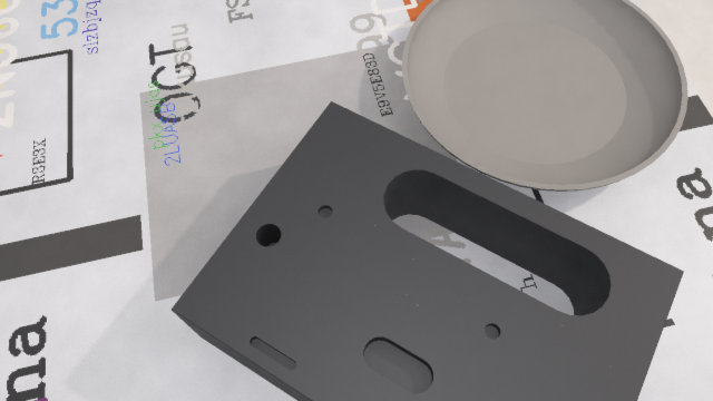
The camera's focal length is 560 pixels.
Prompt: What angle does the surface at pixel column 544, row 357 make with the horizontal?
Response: 0 deg

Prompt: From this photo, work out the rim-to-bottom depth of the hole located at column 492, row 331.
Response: 0.4 cm

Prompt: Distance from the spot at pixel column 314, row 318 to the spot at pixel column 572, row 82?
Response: 23.3 cm

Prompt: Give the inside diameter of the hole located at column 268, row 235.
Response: 1.2 cm

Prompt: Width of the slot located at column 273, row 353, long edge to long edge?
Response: 0.4 cm

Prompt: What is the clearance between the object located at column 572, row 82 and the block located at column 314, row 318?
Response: 1.8 cm

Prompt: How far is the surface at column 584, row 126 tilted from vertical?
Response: 90 deg

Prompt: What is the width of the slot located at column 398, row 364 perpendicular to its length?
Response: 1.5 cm

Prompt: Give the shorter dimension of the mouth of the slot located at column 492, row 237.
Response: 3.4 cm

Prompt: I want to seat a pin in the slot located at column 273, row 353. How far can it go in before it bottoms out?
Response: 0.4 cm

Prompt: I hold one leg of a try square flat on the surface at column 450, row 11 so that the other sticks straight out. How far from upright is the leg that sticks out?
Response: 39 deg

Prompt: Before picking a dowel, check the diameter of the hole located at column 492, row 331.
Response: 0.7 cm

